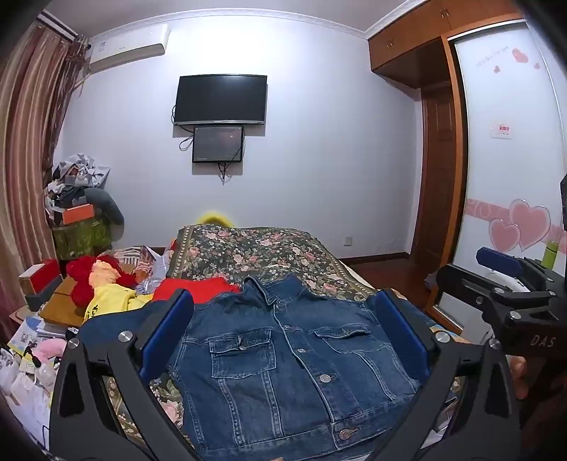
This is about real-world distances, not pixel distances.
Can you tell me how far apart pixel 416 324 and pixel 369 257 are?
2.344 metres

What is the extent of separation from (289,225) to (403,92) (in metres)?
1.977

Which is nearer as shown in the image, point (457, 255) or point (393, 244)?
point (457, 255)

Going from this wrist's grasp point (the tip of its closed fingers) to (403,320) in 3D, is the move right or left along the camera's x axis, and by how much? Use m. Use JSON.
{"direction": "right", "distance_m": 0.054}

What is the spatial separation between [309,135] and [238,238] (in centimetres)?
119.0

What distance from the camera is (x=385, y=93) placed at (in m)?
1.784

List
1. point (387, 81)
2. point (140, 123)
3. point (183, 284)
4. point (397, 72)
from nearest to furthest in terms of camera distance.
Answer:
point (183, 284), point (140, 123), point (397, 72), point (387, 81)

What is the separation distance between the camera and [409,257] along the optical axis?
2262 millimetres

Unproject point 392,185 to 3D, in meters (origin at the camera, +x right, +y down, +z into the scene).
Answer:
(1.149, -0.454, 2.075)

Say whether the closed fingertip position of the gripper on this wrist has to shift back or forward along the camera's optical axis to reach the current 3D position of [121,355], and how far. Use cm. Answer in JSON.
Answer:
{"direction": "back", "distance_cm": 7.7}

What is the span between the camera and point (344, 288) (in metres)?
0.722

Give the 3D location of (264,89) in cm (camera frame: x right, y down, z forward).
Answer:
(-15.9, -112.4, 150.2)

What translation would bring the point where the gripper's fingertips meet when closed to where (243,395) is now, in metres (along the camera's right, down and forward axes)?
(-0.059, 0.213, 0.118)

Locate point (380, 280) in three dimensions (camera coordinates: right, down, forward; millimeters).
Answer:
(900, 483, 1844)

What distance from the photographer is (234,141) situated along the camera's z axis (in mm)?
1557

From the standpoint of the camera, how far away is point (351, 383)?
24.4 cm

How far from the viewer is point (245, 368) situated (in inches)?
12.53

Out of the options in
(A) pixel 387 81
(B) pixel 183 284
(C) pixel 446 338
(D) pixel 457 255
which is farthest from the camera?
(A) pixel 387 81

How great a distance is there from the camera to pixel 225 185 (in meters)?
1.714

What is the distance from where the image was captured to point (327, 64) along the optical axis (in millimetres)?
1589

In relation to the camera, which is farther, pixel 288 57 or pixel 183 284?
pixel 288 57

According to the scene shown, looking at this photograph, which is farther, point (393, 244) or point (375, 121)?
point (393, 244)

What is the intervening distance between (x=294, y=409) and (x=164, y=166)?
1.818m

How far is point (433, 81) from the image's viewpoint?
1.479 meters

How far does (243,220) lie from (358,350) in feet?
5.232

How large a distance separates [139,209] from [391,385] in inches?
78.13

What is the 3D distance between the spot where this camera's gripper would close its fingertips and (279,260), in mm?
748
